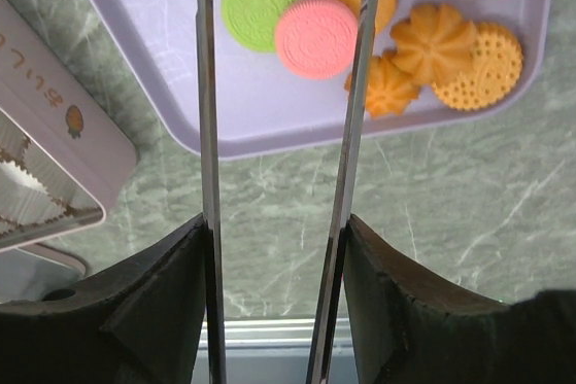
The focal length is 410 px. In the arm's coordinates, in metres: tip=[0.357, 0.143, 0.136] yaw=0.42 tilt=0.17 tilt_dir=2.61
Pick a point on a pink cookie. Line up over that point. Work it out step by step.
Pink cookie: at (314, 35)
Where the gripper would land: (301, 82)
Gap right in the image ~ 0.006 m
Gap up in the image ~ 0.028 m
Image right, in the arm's axes = (cos(yaw), sin(yaw)) = (cos(0.42), sin(0.42)) = (0.913, 0.408)
Image up, in the arm's axes = (-sin(yaw), cos(yaw)) = (-0.408, 0.913)
Move = gap right * image right + gap up * image up = 0.006 * (0.913, 0.408) + 0.028 * (-0.408, 0.913) = (-0.006, 0.028) m
New position = tip + move = (0.357, 0.143) + (-0.006, 0.028) = (0.351, 0.171) m
Distance to move = sqrt((-0.006)**2 + 0.028**2) = 0.029 m
Lined up before moving (within 0.02 m)? 0.029 >= 0.02, so no
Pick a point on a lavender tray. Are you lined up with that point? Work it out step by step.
Lavender tray: at (161, 81)
Where the gripper would land: (301, 82)
Gap right in the image ~ -0.089 m
Gap up in the image ~ -0.012 m
Image right, in the arm's axes = (cos(yaw), sin(yaw)) = (cos(0.42), sin(0.42)) = (0.913, 0.408)
Image up, in the arm's axes = (-sin(yaw), cos(yaw)) = (-0.408, 0.913)
Move = gap right * image right + gap up * image up = -0.089 * (0.913, 0.408) + (-0.012) * (-0.408, 0.913) = (-0.076, -0.047) m
New position = tip + move = (0.357, 0.143) + (-0.076, -0.047) = (0.281, 0.096) m
Distance to move = sqrt((-0.076)**2 + (-0.047)**2) = 0.089 m
Lined up (within 0.02 m)? 0.089 >= 0.02, so no
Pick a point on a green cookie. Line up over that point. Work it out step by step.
Green cookie: at (260, 8)
Where the gripper would land: (301, 82)
Gap right in the image ~ -0.023 m
Gap up in the image ~ 0.038 m
Image right, in the arm's axes = (cos(yaw), sin(yaw)) = (cos(0.42), sin(0.42)) = (0.913, 0.408)
Image up, in the arm's axes = (-sin(yaw), cos(yaw)) = (-0.408, 0.913)
Move = gap right * image right + gap up * image up = -0.023 * (0.913, 0.408) + 0.038 * (-0.408, 0.913) = (-0.037, 0.025) m
New position = tip + move = (0.357, 0.143) + (-0.037, 0.025) = (0.320, 0.168) m
Distance to move = sqrt((-0.037)**2 + 0.025**2) = 0.045 m
Lined up before moving (within 0.02 m)? 0.045 >= 0.02, so no
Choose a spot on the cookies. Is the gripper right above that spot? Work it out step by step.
Cookies: at (438, 41)
Where the gripper would land: (301, 82)
Gap right in the image ~ 0.067 m
Gap up in the image ~ 0.028 m
Image right, in the arm's axes = (cos(yaw), sin(yaw)) = (cos(0.42), sin(0.42)) = (0.913, 0.408)
Image up, in the arm's axes = (-sin(yaw), cos(yaw)) = (-0.408, 0.913)
Move = gap right * image right + gap up * image up = 0.067 * (0.913, 0.408) + 0.028 * (-0.408, 0.913) = (0.050, 0.053) m
New position = tip + move = (0.357, 0.143) + (0.050, 0.053) = (0.407, 0.196) m
Distance to move = sqrt(0.050**2 + 0.053**2) = 0.073 m
Lined up (within 0.02 m)? 0.073 >= 0.02, so no
